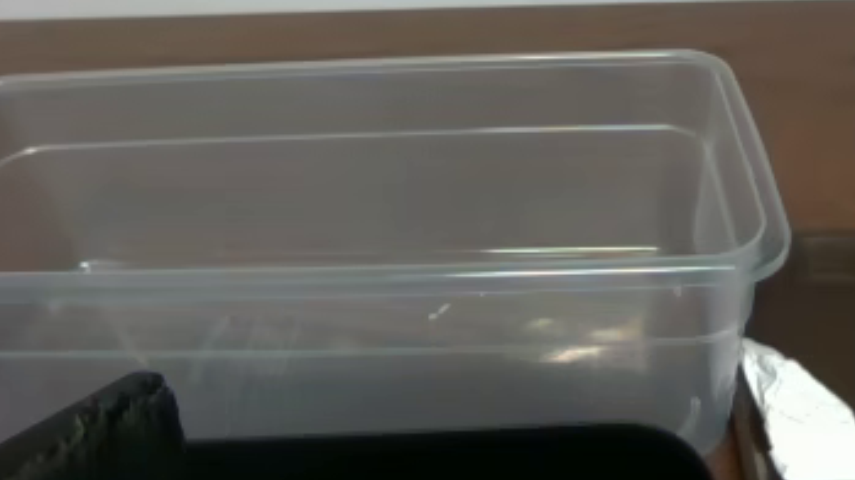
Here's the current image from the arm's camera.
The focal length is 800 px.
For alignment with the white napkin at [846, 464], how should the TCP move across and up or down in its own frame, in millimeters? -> 96 millimeters to the right, 133 millimeters down
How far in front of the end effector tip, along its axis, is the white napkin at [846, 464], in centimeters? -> 10.9 centimeters
